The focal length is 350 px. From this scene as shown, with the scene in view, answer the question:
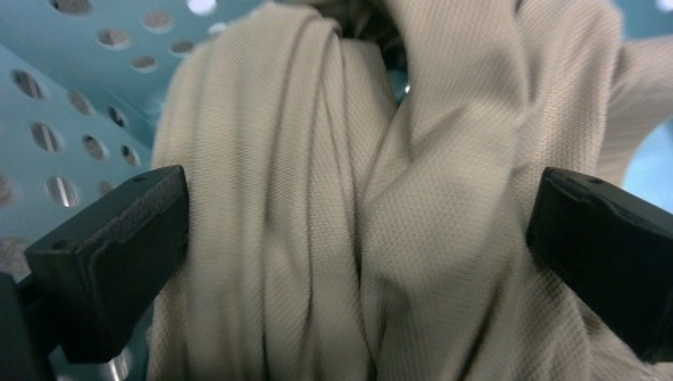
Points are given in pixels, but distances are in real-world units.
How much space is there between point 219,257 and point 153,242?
1.5 centimetres

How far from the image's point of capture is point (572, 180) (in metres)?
0.073

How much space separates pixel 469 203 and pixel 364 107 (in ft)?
0.110

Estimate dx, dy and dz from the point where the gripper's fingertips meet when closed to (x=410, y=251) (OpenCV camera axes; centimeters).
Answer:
(0.5, 1.0, -4.4)

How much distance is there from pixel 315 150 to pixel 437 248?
3.4 centimetres

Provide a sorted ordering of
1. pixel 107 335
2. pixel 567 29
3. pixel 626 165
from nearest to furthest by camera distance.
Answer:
pixel 107 335, pixel 567 29, pixel 626 165

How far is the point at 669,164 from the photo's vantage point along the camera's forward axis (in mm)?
133

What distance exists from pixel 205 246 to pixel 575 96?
0.309 feet

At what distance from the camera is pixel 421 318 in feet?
0.225

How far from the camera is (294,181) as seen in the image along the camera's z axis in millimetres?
78

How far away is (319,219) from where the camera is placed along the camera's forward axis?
77mm

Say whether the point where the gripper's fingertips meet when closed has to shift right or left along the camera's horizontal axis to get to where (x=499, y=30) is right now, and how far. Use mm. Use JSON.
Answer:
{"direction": "right", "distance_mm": 23}

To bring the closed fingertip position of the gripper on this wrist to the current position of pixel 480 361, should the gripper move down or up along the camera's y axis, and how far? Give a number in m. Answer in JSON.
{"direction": "down", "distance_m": 0.032}

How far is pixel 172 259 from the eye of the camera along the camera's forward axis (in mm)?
79

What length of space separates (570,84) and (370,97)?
47 mm

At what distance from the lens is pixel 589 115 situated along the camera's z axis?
7.9cm

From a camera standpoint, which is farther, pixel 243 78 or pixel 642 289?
pixel 243 78

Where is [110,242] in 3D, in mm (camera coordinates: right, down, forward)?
(-40, 9, 61)

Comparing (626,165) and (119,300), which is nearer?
(119,300)

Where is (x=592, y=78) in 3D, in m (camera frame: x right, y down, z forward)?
(0.060, -0.026, 0.080)

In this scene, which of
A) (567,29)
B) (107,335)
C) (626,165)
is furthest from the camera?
(626,165)

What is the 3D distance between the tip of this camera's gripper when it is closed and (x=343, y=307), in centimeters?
4.3

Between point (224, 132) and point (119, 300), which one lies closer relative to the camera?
point (119, 300)

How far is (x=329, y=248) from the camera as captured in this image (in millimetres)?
76

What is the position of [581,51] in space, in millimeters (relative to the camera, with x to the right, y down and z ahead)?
(58, -33, 81)

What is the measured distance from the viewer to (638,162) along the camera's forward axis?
13.4cm
